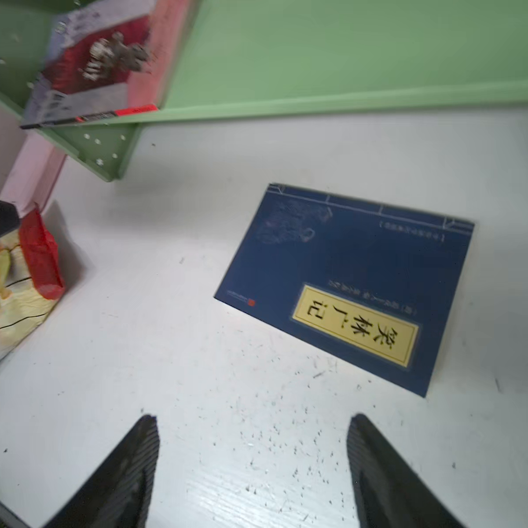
> Suppose the right side of the image were blacked out. Would the blue book be hidden?
Yes.
> Of two statements, 'the blue book is left of the centre' and 'the blue book is right of the centre', which is true, the second or the first?
The second.
> If this image were split down the middle into two tiles, which tile would hold the part of the red crisp bag at (6,294), left or right?
Left.
